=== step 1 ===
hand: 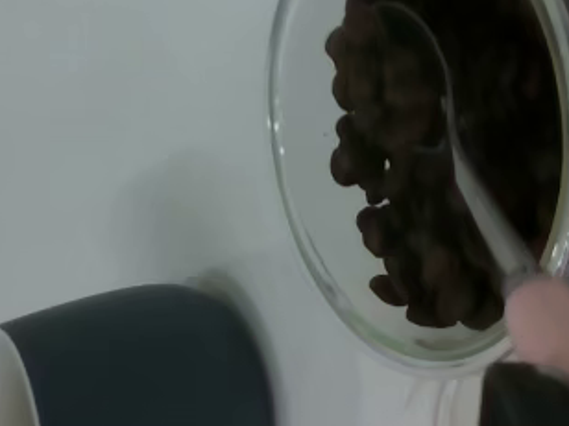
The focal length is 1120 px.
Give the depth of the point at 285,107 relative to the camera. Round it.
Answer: 9 in
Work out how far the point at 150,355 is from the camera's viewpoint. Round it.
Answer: 15 in
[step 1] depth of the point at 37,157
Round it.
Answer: 23 in
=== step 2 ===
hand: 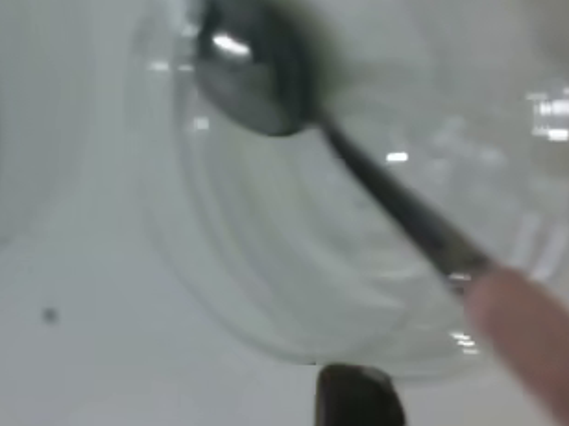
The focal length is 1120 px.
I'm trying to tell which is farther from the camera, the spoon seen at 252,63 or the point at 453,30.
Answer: The spoon seen at 252,63
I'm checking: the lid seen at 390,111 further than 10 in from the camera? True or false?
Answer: False
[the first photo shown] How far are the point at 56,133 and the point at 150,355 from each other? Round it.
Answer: 8 in
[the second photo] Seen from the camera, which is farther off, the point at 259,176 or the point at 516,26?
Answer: The point at 259,176
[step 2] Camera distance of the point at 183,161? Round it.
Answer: 9 in
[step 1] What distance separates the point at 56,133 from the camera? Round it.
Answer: 22 in
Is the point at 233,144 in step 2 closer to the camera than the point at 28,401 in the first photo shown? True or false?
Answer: True
